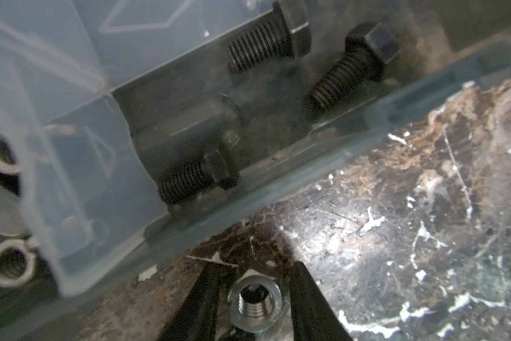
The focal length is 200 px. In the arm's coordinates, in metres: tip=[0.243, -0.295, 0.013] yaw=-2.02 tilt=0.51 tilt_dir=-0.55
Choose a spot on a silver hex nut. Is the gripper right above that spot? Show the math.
Silver hex nut: pixel (256, 305)
Spot straight below the gripper: (252, 277)
Offset right in the picture ~ 0.002 m
Offset up in the picture ~ -0.013 m
Picture right, in the arm's axes = (cos(yaw), sin(yaw)) = (cos(-2.02), sin(-2.02)) = (-0.434, -0.901)
Picture up, in the arm's axes = (-sin(yaw), cos(yaw)) = (0.901, -0.434)
Move = offset right * picture right + offset up * picture up = 0.002 * (-0.434, -0.901) + (-0.013) * (0.901, -0.434) = (-0.013, 0.004) m
Goal = tip + move = (0.243, -0.295) + (-0.013, 0.004) = (0.230, -0.291) m
Length of the move = sqrt((-0.013)**2 + 0.004**2) = 0.014 m
Lined up (within 0.02 m)? 0.014 < 0.02, so yes
